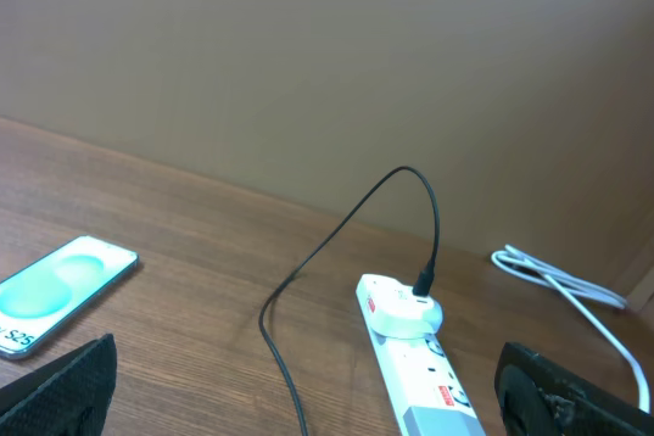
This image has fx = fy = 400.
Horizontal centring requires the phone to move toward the right.
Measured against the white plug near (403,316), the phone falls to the left in the image.
